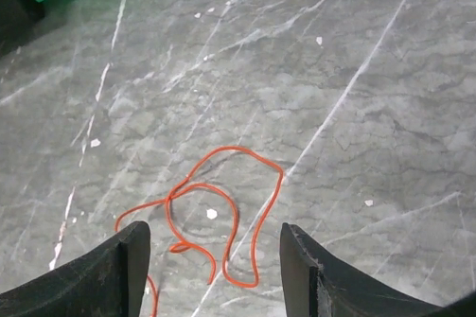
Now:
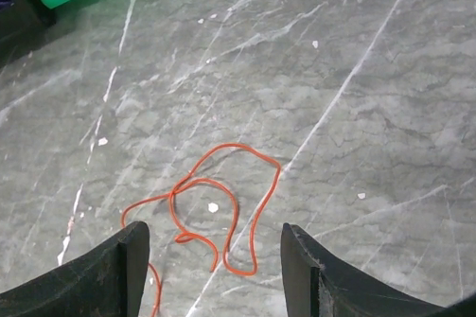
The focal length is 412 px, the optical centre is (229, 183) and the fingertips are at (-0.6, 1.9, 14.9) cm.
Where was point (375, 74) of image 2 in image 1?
[383, 73]
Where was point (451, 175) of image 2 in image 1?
[465, 181]
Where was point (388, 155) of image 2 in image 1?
[397, 160]
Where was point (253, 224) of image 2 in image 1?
[255, 232]
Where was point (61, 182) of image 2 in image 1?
[52, 185]
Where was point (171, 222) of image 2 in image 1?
[168, 229]
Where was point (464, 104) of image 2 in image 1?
out of view
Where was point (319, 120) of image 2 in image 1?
[323, 122]
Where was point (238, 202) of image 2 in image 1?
[237, 209]
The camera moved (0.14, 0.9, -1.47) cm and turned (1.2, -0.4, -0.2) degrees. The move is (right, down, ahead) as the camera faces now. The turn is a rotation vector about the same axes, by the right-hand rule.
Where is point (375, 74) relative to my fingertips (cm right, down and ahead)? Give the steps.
Same point in image 1: (383, 73)
Lens distortion: small
Corrected for the turn = (383, 73) rotated by (-1.2, 0.4, 0.2) degrees = (386, 82)
Parallax in x = 386 - 375 = 11 px
Pixels from centre = 386 - 229 = 157 px
Depth = (focal length × move right - pixels from centre × move ahead) / parallax = (412 × 0.14 - 157 × (-1.47)) / 11 = (57.68 - (-230.79)) / 11 = 288.47 / 11 = 26.2 cm
Right of the camera = (x - centre x) × depth / focal length = (375 - 229) × 26.2 / 412 = 9.3 cm
Down from the camera = (y - centre y) × depth / focal length = (74 - 183) × 26.2 / 412 = -6.9 cm
From the fingertips = (right, down, depth) - fingertips = (9.3, -6.9, 26.2) - (-0.6, 1.9, 14.9) = (9.9, -8.8, 11.3) cm
Between the fingers? no
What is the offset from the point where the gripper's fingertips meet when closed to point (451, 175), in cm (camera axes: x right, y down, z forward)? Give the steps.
Same point in image 1: (465, 181)
Lens distortion: small
Corrected for the turn = (465, 181) rotated by (-1.2, 0.4, 0.2) degrees = (469, 190)
Parallax in x = 469 - 451 = 18 px
Pixels from centre = 469 - 229 = 240 px
Depth = (focal length × move right - pixels from centre × move ahead) / parallax = (412 × 0.14 - 240 × (-1.47)) / 18 = (57.68 - (-352.8)) / 18 = 410.48 / 18 = 22.8 cm
Right of the camera = (x - centre x) × depth / focal length = (451 - 229) × 22.8 / 412 = 12.3 cm
Down from the camera = (y - centre y) × depth / focal length = (175 - 183) × 22.8 / 412 = -0.4 cm
From the fingertips = (right, down, depth) - fingertips = (12.3, -0.4, 22.8) - (-0.6, 1.9, 14.9) = (12.9, -2.3, 7.9) cm
Between the fingers? no
